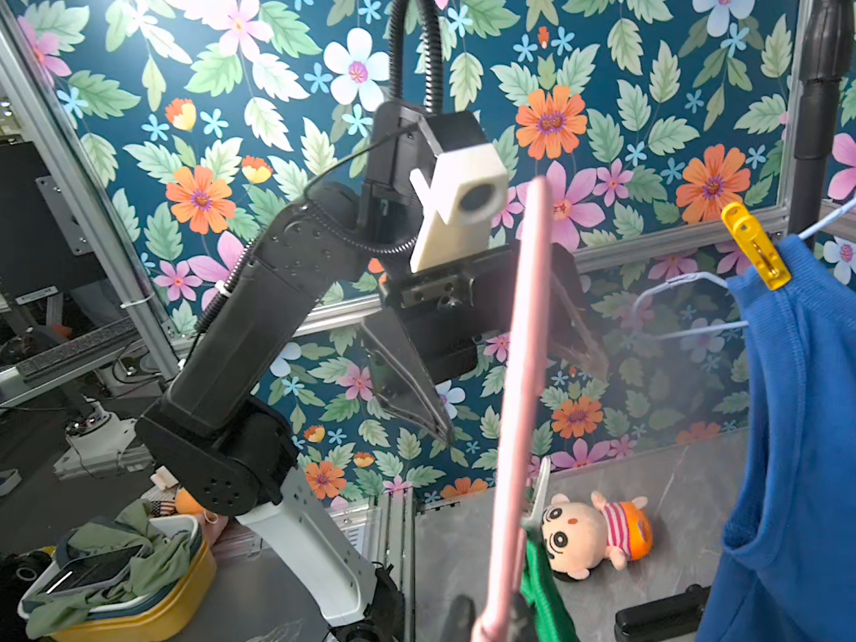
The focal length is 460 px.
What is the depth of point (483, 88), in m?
0.630
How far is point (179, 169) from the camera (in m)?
0.636
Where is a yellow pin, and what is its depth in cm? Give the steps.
Location: (744, 226)
Edge pixels: (729, 204), (781, 286)
Span in pixels = √((781 − 729)² + (286 − 204)²) = 97 px
Real span ≈ 5.7 cm
Distance = focal length × real span ÷ span in pixels = 460 × 5.7 ÷ 97 = 27.0 cm
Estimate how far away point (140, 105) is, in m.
0.599
